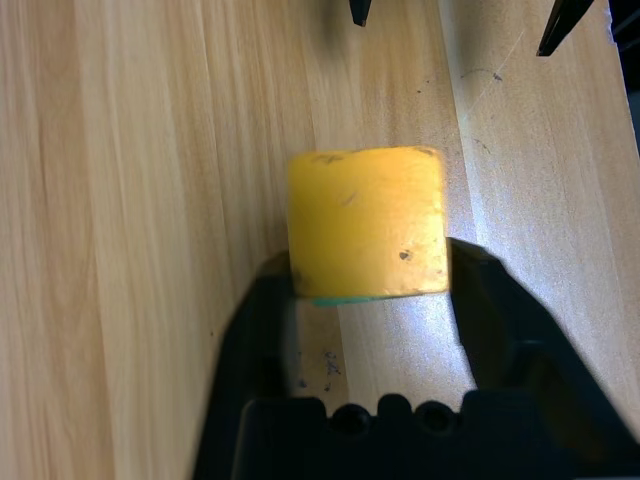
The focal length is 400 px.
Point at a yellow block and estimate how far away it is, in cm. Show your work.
Location: (367, 207)
Edge pixels: (363, 150), (370, 296)
Apparent size = sqrt((370 - 363)^2 + (296 - 150)^2) = 146 px
Physical size ≈ 4.0 cm
Distance from the camera = focal length * physical size / apparent size = 400 * 4.0 / 146 = 11.0 cm
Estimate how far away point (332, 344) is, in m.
0.22
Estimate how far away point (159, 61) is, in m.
0.23
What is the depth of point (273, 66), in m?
0.23
